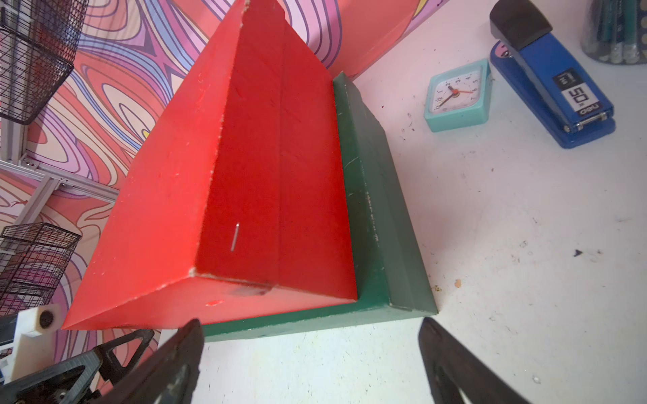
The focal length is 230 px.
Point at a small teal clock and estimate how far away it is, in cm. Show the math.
Position in the image: (459, 91)
Edge pixels: (453, 69), (463, 126)
Span in the image = √((463 - 453)² + (126 - 69)²) = 58 px
Actual span ≈ 7.0 cm
Depth = focal length · actual span / span in the image = 230 · 7.0 / 58 = 27.8 cm
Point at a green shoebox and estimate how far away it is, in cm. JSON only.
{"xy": [394, 291], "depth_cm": 15.6}
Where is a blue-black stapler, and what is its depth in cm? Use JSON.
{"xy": [560, 93], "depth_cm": 19.1}
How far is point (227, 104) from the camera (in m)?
0.120
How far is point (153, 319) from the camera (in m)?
0.191
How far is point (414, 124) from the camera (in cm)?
32.3
